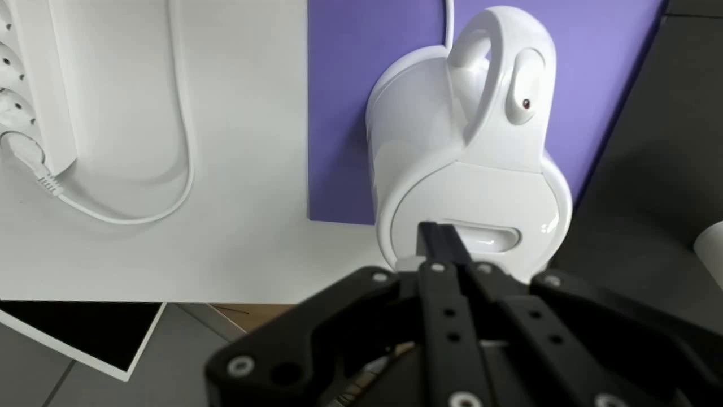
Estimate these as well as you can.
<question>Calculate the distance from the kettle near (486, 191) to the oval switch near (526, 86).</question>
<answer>Around 6.3 centimeters, point to point.</answer>
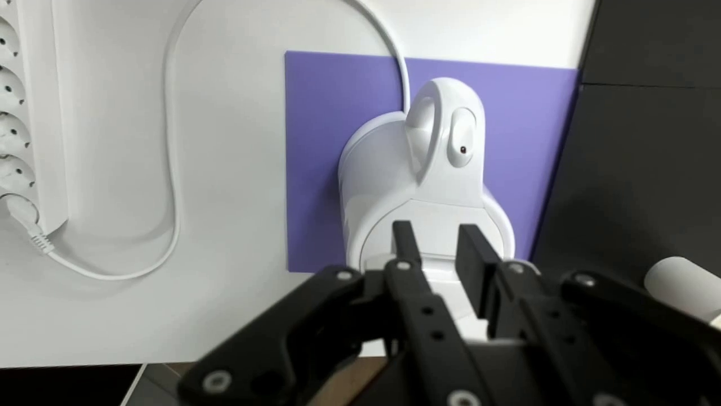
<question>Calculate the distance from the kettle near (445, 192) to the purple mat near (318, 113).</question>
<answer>Around 20.2 centimeters, point to point.</answer>
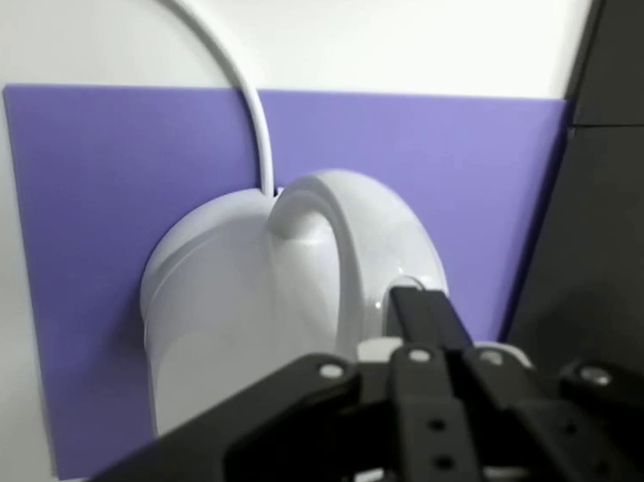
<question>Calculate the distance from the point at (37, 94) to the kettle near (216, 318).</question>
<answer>Around 13.3 centimeters, point to point.</answer>
